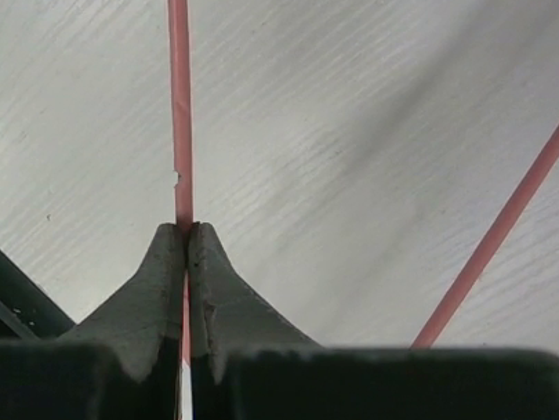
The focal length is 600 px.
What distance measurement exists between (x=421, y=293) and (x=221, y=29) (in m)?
0.121

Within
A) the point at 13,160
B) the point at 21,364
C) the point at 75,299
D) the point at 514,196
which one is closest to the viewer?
the point at 21,364

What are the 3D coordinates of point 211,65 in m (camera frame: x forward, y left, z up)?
(0.203, 0.024, 0.050)

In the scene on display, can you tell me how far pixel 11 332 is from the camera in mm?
283

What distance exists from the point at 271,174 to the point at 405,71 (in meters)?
0.058

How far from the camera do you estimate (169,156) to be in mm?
221

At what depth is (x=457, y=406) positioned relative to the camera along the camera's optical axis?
0.034 m

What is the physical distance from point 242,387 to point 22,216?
0.236 metres

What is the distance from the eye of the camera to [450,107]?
20.0 cm

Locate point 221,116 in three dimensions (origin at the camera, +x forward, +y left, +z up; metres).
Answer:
(0.211, 0.021, 0.033)

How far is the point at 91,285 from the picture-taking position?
0.254 meters

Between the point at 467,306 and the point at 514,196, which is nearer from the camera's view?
the point at 514,196

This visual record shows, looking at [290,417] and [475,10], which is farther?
[475,10]

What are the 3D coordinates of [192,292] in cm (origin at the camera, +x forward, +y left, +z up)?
(10.1, 1.5, -1.4)

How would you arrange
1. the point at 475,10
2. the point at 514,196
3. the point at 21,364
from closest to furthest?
1. the point at 21,364
2. the point at 475,10
3. the point at 514,196

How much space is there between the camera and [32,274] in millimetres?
256

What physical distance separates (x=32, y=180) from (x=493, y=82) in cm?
17.4

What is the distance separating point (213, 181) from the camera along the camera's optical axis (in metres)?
0.223

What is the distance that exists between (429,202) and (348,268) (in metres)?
0.040

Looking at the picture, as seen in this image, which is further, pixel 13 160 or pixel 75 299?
pixel 75 299

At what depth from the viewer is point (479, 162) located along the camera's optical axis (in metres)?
0.207

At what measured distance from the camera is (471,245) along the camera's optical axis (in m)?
0.222
